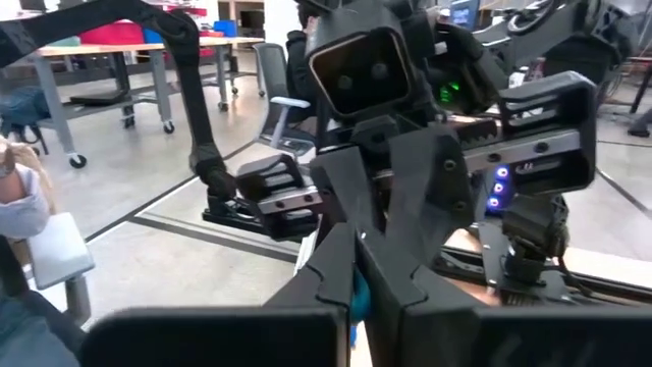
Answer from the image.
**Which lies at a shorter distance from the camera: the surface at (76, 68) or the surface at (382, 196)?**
the surface at (382, 196)

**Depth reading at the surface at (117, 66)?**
143.4 in

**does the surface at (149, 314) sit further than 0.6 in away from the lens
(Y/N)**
Y

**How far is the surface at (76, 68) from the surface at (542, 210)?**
182.2 in

